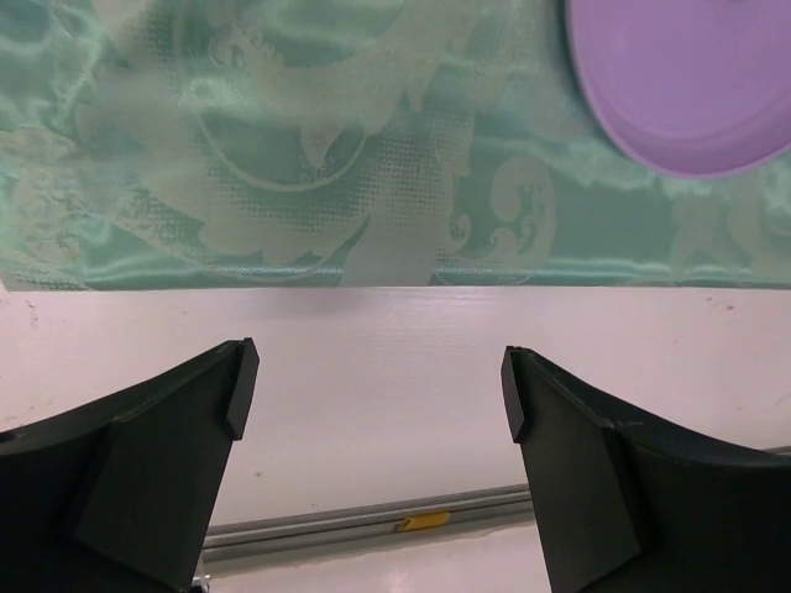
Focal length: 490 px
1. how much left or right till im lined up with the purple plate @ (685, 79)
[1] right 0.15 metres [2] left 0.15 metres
1
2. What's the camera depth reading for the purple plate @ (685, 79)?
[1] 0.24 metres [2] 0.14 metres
1
